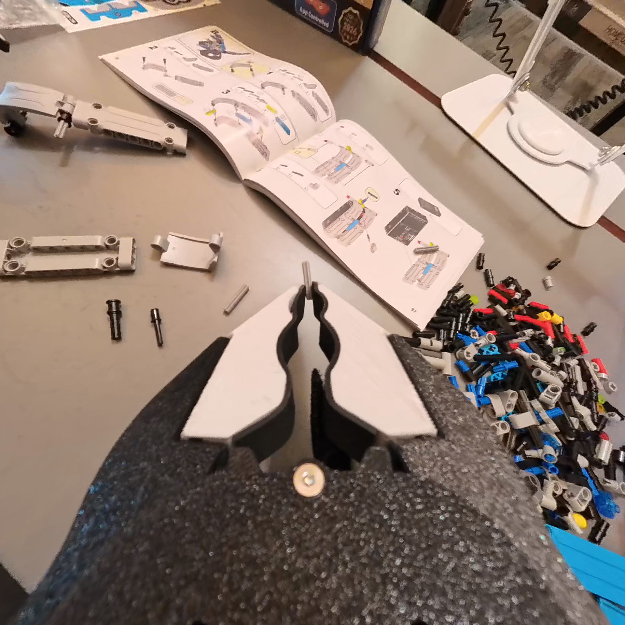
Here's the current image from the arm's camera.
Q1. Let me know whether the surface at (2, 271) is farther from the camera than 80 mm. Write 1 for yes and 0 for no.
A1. 1

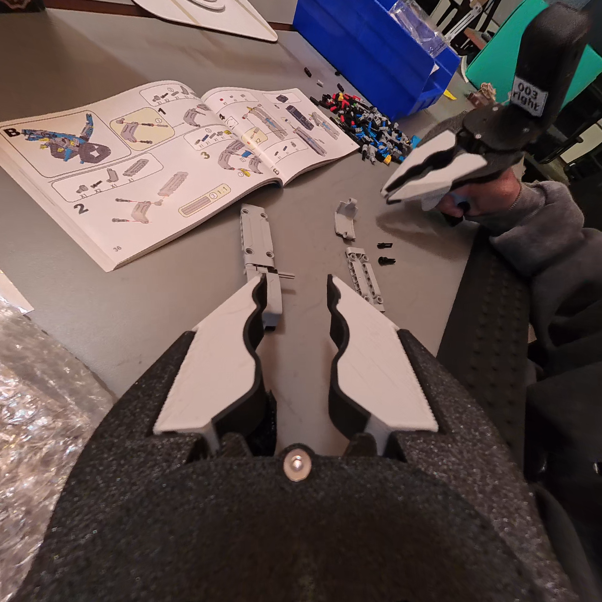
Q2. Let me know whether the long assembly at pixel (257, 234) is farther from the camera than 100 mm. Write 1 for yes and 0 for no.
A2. 1

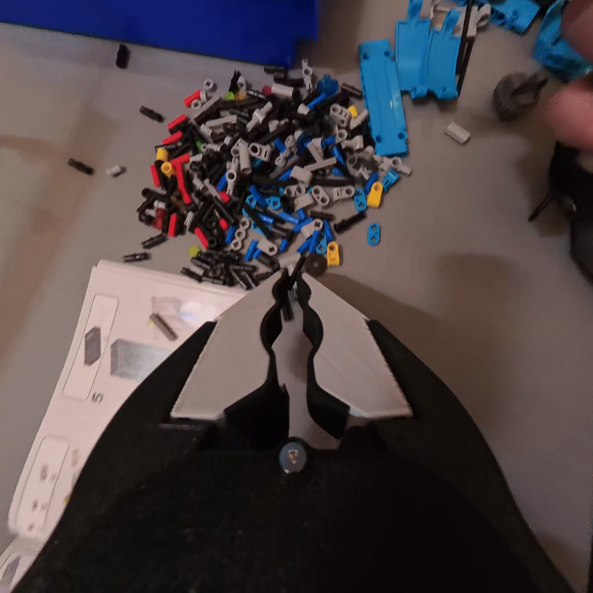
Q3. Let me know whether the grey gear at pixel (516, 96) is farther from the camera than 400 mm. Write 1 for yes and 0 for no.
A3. 0

